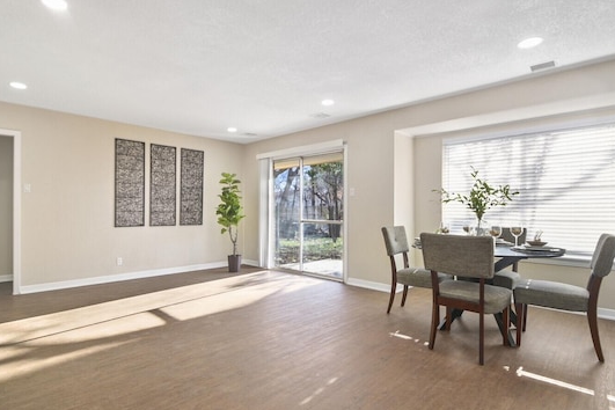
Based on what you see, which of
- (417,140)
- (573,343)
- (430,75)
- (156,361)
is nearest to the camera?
(156,361)

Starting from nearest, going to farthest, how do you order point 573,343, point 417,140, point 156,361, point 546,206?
point 156,361 → point 573,343 → point 546,206 → point 417,140

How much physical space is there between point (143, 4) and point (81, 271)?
4.27 m

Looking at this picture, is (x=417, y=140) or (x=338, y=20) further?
(x=417, y=140)

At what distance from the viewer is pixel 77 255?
16.4 ft

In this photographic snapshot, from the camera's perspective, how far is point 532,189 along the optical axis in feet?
14.8

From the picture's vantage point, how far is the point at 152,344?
2.89 metres

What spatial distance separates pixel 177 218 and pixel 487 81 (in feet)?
16.9

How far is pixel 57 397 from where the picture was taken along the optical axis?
6.64 feet

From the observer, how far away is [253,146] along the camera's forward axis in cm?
722

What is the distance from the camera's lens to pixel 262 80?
3.79 m

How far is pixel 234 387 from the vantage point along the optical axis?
2230 mm

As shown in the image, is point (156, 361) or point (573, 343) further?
point (573, 343)

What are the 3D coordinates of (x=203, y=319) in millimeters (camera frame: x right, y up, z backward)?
(-1121, -1222, -3599)

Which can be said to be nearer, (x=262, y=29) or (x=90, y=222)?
(x=262, y=29)

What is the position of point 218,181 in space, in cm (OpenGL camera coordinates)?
(-182, 47, -692)

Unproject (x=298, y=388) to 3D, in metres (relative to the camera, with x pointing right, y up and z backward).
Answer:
(-0.07, -1.21, -2.24)

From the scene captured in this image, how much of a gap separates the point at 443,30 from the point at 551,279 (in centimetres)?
324

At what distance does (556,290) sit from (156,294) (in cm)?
442

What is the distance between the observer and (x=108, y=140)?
17.6 ft

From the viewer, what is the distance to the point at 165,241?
6.07 m

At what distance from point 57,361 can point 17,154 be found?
3.40 metres

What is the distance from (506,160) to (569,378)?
9.64ft
